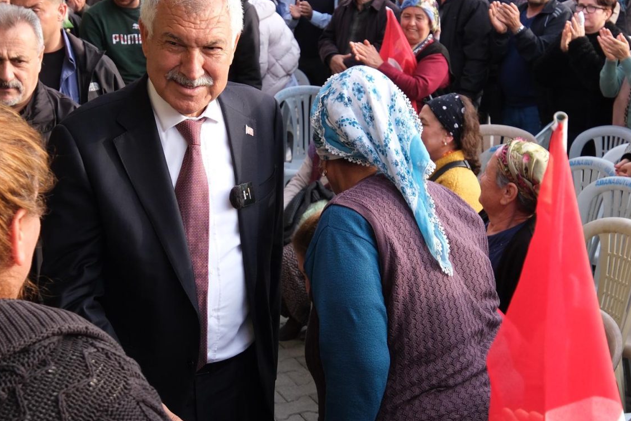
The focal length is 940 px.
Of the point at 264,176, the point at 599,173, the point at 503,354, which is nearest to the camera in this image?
the point at 503,354

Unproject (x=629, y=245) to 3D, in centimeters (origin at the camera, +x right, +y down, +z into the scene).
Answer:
(124, 14, 371)

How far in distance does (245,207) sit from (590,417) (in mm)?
1316

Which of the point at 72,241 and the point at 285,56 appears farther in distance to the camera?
the point at 285,56

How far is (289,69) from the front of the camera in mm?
7195

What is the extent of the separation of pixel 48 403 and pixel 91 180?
3.87 ft

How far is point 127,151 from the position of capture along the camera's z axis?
2.50 m

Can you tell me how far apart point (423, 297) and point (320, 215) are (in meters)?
0.39

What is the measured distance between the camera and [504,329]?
1.78 m

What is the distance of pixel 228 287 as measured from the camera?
8.60 ft

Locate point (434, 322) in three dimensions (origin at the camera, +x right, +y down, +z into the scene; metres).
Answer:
(0.29, 0.27, 2.28)

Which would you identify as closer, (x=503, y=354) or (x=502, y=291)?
(x=503, y=354)

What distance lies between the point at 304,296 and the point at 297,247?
115 centimetres

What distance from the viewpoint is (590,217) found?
4685mm

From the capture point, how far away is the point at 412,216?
2304mm

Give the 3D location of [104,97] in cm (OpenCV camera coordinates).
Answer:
(-59, -32, 263)

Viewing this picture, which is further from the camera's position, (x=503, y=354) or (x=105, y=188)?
(x=105, y=188)

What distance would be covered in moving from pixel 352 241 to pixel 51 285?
0.79 meters

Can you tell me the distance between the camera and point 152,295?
2475 mm

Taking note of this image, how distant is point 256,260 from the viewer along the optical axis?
2685 mm

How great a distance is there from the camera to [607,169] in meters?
4.88

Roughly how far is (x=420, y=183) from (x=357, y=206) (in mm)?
180

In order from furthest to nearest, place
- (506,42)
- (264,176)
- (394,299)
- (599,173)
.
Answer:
(506,42) > (599,173) > (264,176) > (394,299)
